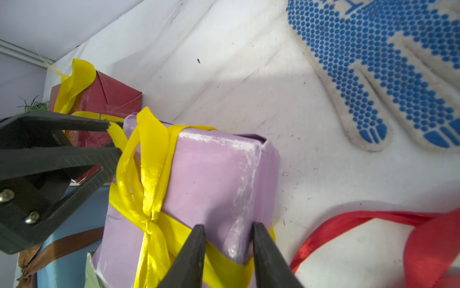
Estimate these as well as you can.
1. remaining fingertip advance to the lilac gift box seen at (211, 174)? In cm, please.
1.6cm
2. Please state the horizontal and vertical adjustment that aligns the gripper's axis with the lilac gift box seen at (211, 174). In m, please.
left: 0.010m, up: 0.027m
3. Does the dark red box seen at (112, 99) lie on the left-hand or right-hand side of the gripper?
left
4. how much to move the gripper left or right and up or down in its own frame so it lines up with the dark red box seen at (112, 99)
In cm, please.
left: 15.9cm, up: 3.6cm
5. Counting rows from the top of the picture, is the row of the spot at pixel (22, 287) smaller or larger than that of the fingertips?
larger
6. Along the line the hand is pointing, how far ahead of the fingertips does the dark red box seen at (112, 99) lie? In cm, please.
15.6cm
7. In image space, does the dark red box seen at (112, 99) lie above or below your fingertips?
above
